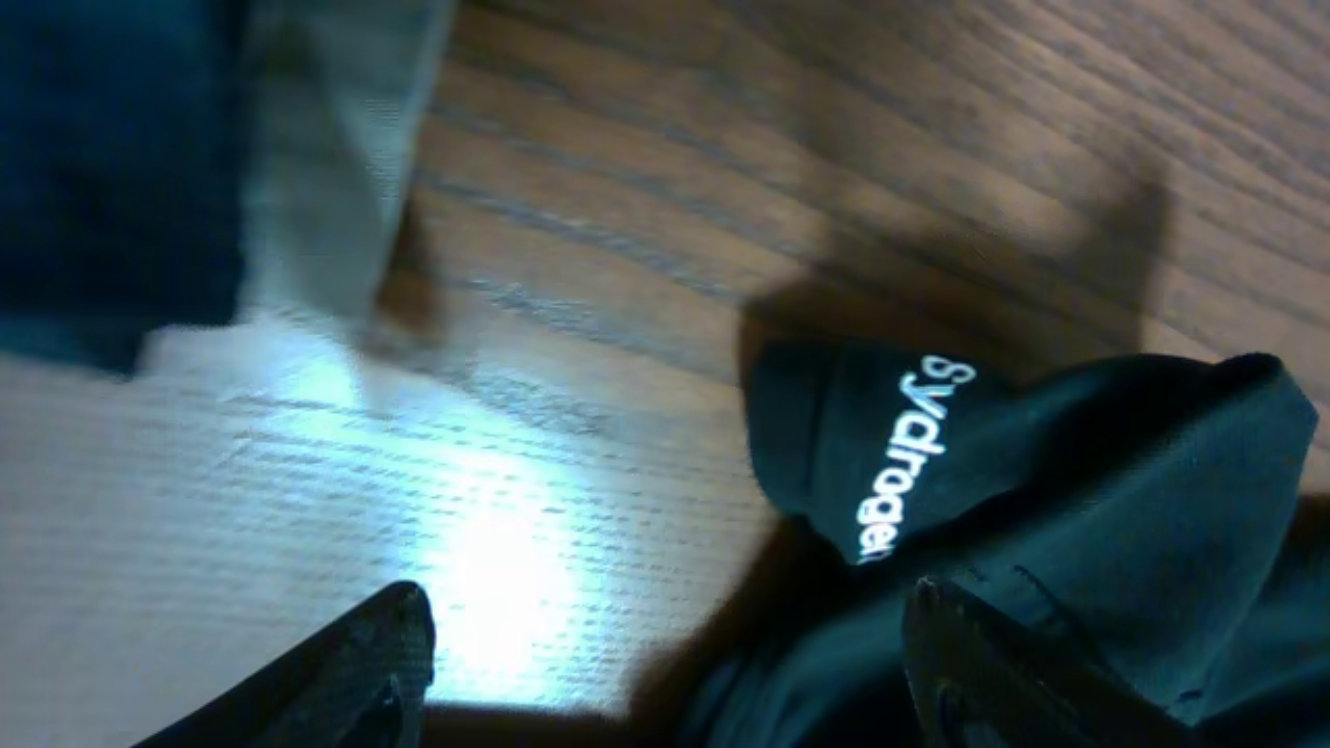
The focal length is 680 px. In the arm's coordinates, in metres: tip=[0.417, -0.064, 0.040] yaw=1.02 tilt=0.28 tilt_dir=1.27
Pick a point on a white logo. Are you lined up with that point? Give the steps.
White logo: at (911, 447)
Going straight down, the gripper lands at: (598, 447)
Error right in the image ≈ 0.056 m
Error up in the image ≈ 0.006 m
Image right, in the arm's axes = (cos(yaw), sin(yaw)) = (cos(1.02), sin(1.02)) = (0.523, 0.852)
Image up, in the arm's axes = (-sin(yaw), cos(yaw)) = (-0.852, 0.523)
Move = error right × image right + error up × image up = 0.056 × (0.523, 0.852) + 0.006 × (-0.852, 0.523) = (0.024, 0.051) m
Goal = tip + move = (0.417, -0.064) + (0.024, 0.051) = (0.441, -0.013) m
Length of the move = √(0.024² + 0.051²) = 0.056 m
Lined up (within 0.02 m)? 0.056 ≥ 0.02, so no
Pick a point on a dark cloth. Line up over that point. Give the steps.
Dark cloth: at (117, 69)
Going straight down, the gripper lands at: (598, 447)
Error right in the image ≈ -0.066 m
Error up in the image ≈ 0.071 m
Image right, in the arm's axes = (cos(yaw), sin(yaw)) = (cos(1.02), sin(1.02)) = (0.523, 0.852)
Image up, in the arm's axes = (-sin(yaw), cos(yaw)) = (-0.852, 0.523)
Move = error right × image right + error up × image up = -0.066 × (0.523, 0.852) + 0.071 × (-0.852, 0.523) = (-0.095, -0.019) m
Goal = tip + move = (0.417, -0.064) + (-0.095, -0.019) = (0.322, -0.083) m
Length of the move = √((-0.095)² + (-0.019)²) = 0.097 m
Lined up already (within 0.02 m)? 0.097 ≥ 0.02, so no
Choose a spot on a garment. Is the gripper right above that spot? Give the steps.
Garment: at (1087, 495)
Going straight down, the gripper lands at: (598, 447)
Error right in the image ≈ 0.088 m
Error up in the image ≈ -0.002 m
Image right, in the arm's axes = (cos(yaw), sin(yaw)) = (cos(1.02), sin(1.02)) = (0.523, 0.852)
Image up, in the arm's axes = (-sin(yaw), cos(yaw)) = (-0.852, 0.523)
Move = error right × image right + error up × image up = 0.088 × (0.523, 0.852) + (-0.002) × (-0.852, 0.523) = (0.048, 0.074) m
Goal = tip + move = (0.417, -0.064) + (0.048, 0.074) = (0.465, 0.010) m
Length of the move = √(0.048² + 0.074²) = 0.088 m
Lined up (within 0.02 m)? 0.088 ≥ 0.02, so no
